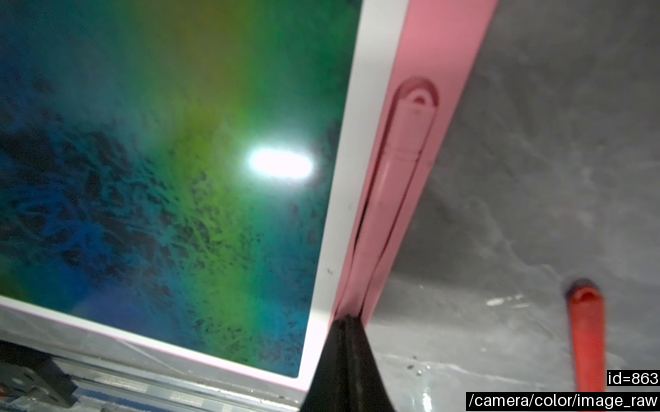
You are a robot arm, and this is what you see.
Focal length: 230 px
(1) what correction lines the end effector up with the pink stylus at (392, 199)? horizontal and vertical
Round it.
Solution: right by 2 centimeters, up by 6 centimeters
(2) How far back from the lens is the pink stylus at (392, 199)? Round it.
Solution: around 7 centimeters
